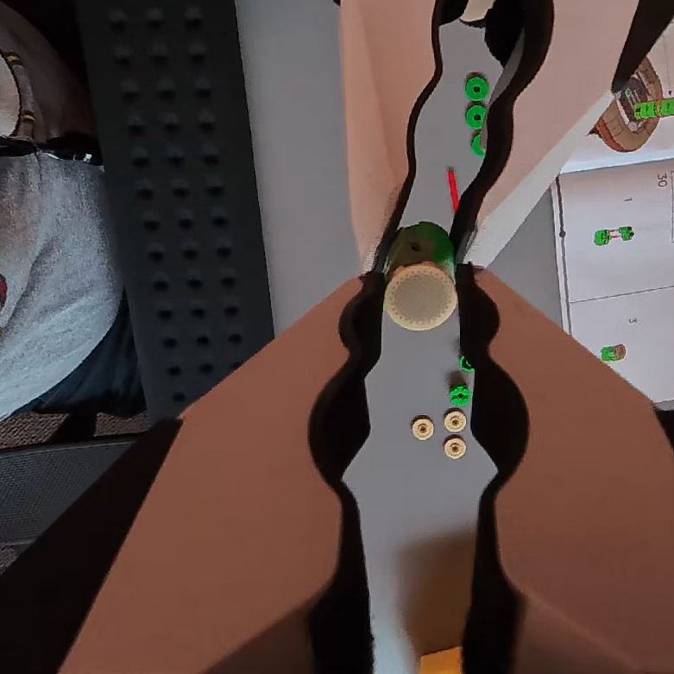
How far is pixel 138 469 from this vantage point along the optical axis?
91mm

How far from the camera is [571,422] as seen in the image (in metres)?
0.091

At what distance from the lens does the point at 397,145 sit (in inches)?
6.24

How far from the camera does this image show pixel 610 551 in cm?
7.2

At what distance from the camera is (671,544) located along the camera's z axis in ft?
0.236

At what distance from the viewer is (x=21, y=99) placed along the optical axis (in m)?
0.492

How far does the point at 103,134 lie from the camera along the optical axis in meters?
0.492

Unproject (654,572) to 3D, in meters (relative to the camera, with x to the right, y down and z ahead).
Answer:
(0.034, 0.025, 0.069)

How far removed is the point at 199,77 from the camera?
479 millimetres

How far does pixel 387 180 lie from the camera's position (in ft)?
0.525
